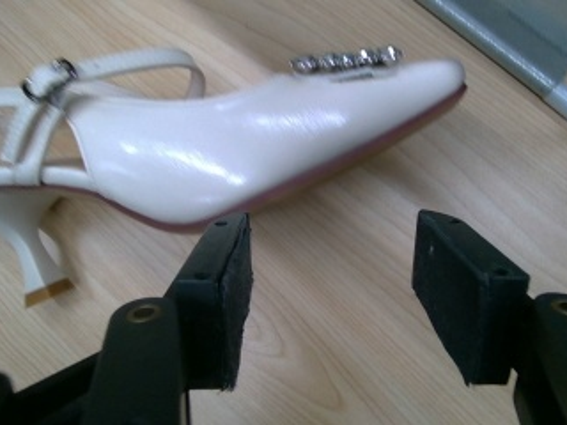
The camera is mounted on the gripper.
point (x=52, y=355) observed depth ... 19.4 centimeters
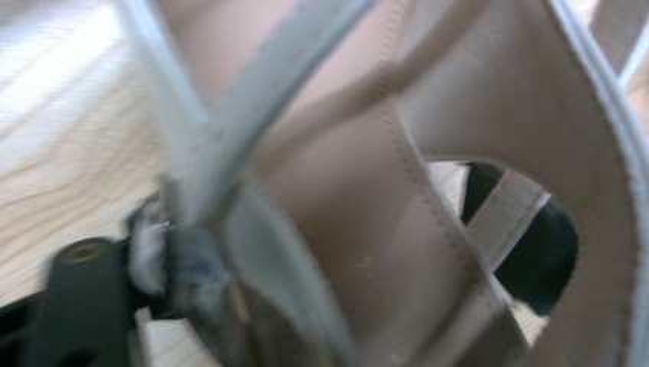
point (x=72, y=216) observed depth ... 9.5 centimeters
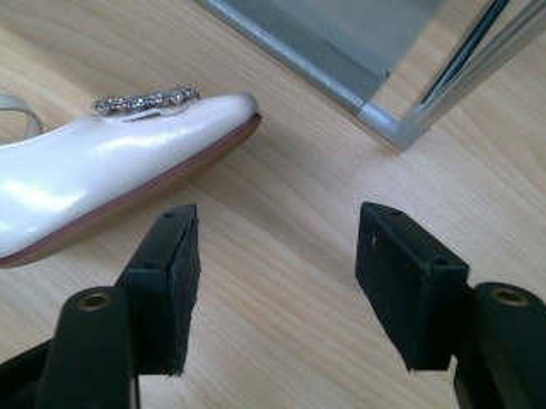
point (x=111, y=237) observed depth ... 19.7 centimeters
